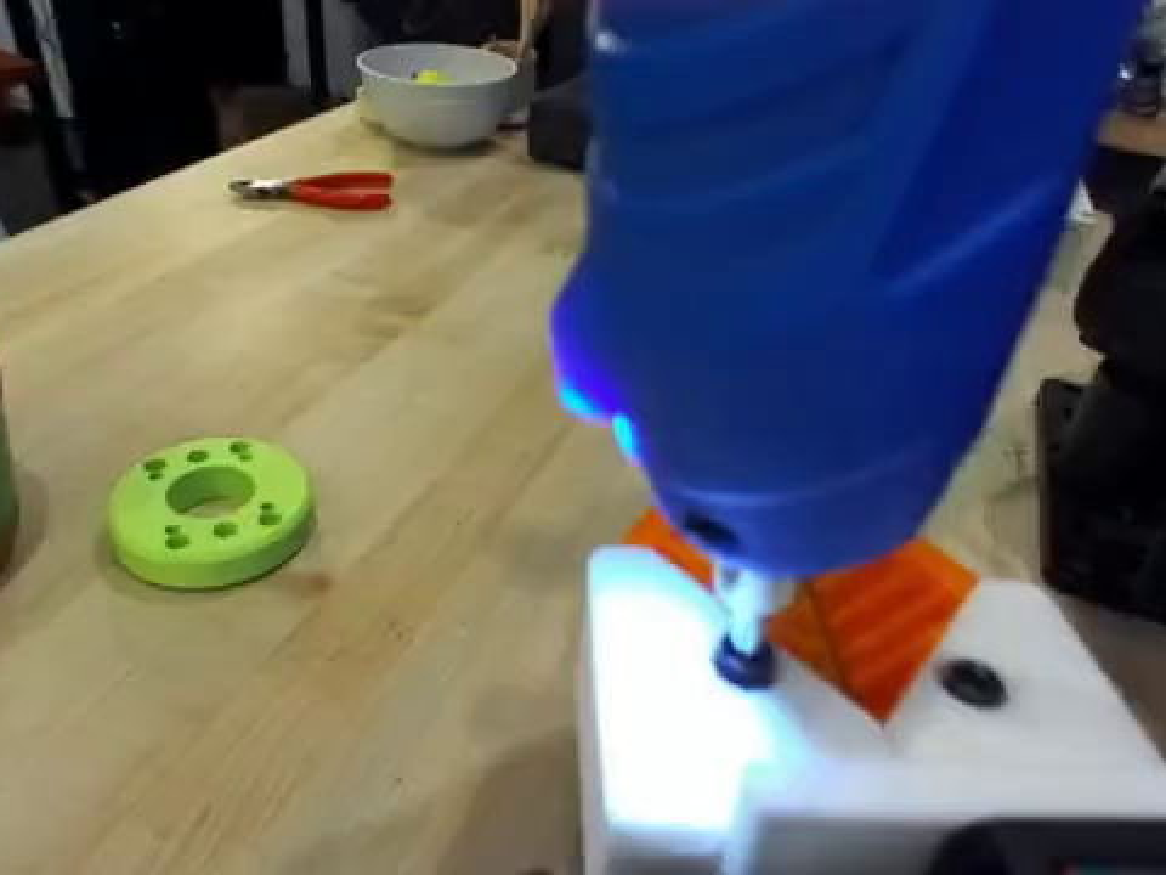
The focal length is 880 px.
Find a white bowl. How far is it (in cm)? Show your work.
Position in the image: (443, 117)
Edges: (365, 96), (511, 96)
Size in pixels = 511 - 365 = 146 px
Physical size ≈ 13.5 cm
Distance = focal length · physical size / size in pixels = 880 · 13.5 / 146 = 81.4 cm
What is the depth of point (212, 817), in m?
0.30
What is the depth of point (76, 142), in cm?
260.5
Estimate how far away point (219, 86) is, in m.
2.40
